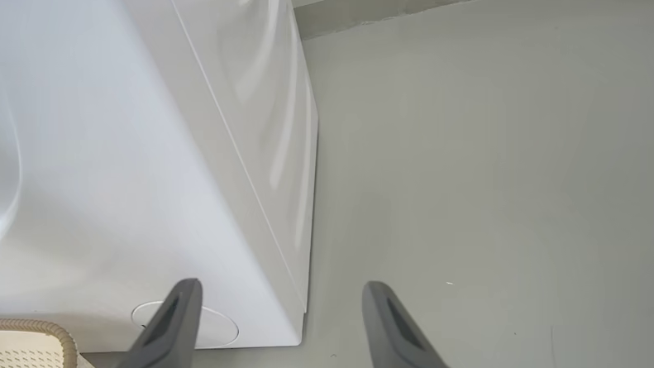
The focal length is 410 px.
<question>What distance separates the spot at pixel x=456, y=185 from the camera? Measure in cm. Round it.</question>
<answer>Approximately 53 cm.</answer>
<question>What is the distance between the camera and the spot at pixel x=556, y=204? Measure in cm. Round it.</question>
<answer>That's 48 cm.</answer>
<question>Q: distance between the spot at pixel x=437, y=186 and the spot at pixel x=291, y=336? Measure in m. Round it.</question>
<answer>It comes to 0.27 m.</answer>
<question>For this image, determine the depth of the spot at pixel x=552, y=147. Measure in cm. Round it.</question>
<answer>Close to 54 cm.</answer>
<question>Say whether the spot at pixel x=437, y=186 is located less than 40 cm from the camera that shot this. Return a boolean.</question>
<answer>false</answer>
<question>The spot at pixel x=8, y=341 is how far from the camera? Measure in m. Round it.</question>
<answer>It's 0.36 m away.</answer>
